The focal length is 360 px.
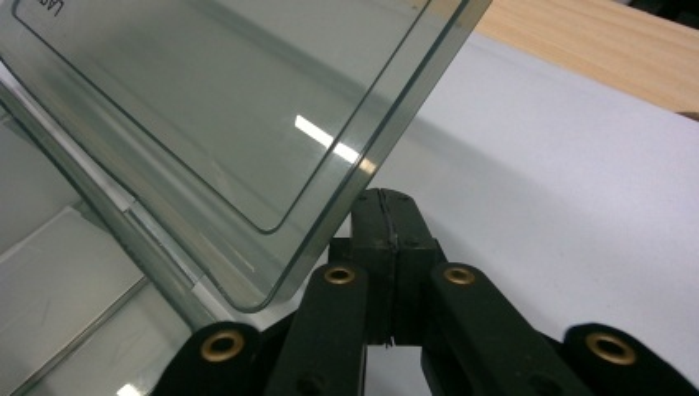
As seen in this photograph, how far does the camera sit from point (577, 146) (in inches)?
5.39

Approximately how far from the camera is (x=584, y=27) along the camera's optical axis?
0.204 m

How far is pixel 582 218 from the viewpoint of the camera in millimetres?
122

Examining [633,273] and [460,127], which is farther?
[460,127]

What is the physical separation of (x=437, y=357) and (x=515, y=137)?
10.2 centimetres

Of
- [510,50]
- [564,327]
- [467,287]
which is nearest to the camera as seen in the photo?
[467,287]

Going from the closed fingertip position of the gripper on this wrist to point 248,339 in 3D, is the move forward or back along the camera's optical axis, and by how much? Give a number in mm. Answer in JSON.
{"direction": "back", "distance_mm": 54}

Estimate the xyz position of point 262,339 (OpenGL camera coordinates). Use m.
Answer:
(-0.014, -0.024, -0.060)

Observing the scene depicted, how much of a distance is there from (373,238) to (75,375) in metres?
0.103

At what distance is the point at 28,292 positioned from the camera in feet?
0.293

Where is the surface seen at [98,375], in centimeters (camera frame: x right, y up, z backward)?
(-7.6, -5.4, -10.7)

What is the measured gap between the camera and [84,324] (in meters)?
0.111

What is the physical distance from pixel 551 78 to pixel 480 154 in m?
0.054

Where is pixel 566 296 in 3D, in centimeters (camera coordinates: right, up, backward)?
(6.7, -3.1, -11.0)

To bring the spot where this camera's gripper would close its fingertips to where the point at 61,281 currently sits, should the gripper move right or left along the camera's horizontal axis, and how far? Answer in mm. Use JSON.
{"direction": "left", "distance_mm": 85}

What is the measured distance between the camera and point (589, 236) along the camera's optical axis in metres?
0.119

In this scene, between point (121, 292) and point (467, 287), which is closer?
point (467, 287)

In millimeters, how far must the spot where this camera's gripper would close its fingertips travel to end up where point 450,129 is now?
58

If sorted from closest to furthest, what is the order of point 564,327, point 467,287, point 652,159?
point 467,287 < point 564,327 < point 652,159

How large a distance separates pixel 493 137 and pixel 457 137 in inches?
0.55

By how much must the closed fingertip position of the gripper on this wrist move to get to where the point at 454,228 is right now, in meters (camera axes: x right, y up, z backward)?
(0.028, -0.004, -0.012)

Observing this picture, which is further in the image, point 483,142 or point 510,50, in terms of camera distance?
point 510,50

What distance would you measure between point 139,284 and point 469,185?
0.120 meters

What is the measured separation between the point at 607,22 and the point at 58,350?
0.973 ft

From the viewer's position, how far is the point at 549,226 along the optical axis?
0.122 m

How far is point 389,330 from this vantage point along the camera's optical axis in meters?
0.081

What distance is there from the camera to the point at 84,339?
11.2 cm
